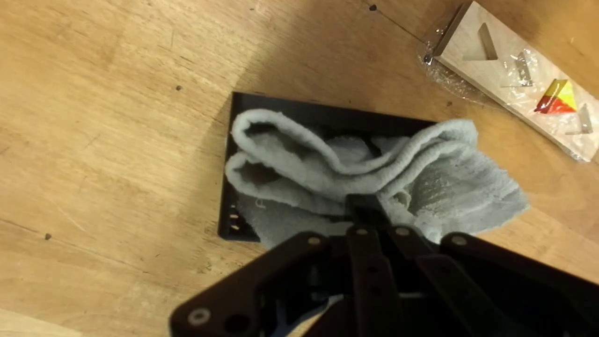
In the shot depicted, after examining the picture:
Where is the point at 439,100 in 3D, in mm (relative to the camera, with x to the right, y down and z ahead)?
(133, -68, 330)

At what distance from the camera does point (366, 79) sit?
31.3cm

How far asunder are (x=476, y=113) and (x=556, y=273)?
0.892ft

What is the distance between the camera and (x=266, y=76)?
0.971ft

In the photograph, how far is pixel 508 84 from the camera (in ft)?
1.050

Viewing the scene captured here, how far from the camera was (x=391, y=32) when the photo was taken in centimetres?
30.6

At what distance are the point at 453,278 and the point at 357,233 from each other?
0.039 metres

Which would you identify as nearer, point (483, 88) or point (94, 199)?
point (94, 199)

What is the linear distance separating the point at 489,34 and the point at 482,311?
0.299m

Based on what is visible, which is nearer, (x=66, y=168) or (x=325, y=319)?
(x=325, y=319)

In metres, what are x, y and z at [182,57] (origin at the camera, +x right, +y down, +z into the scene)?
(-0.097, -0.092, 0.280)

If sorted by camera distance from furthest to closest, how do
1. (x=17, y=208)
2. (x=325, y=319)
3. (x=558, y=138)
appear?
1. (x=558, y=138)
2. (x=17, y=208)
3. (x=325, y=319)

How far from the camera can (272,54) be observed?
0.960 ft

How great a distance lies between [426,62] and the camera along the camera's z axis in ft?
1.044

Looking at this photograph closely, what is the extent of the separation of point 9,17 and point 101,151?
113 millimetres

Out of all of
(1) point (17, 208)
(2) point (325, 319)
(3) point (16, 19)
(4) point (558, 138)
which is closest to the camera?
(2) point (325, 319)

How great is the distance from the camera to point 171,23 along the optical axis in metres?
0.273

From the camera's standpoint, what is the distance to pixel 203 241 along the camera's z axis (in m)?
0.320

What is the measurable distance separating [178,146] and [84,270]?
0.141 metres

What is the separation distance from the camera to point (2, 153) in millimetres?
273

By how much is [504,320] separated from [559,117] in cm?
34.5

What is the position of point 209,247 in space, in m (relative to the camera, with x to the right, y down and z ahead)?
(-0.086, 0.072, 0.322)

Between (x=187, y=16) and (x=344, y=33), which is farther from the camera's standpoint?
(x=344, y=33)
